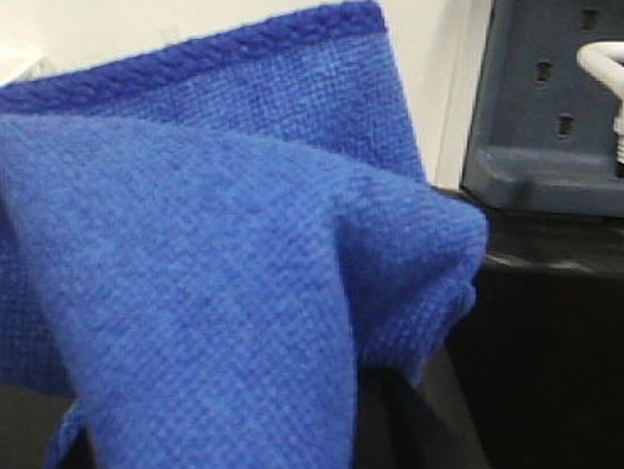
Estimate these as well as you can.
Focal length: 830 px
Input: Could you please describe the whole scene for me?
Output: A blue woven cloth with a stitched edge hangs folded in the foreground, covering much of the view. Behind it are a pale wall and a dark, glossy black surface. At the upper right is a grey-blue panel with small slots and a white curved piece in front of it.
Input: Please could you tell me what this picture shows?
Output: It shows a close-up of a folded blue cloth in front of a pale wall, a black surface and a slotted grey-blue panel.
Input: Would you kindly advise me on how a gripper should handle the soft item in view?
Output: Pinch a fold of the fabric firmly and lift it slowly so that it doesn't slip or snag.
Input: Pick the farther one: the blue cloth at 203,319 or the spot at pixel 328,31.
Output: the spot at pixel 328,31
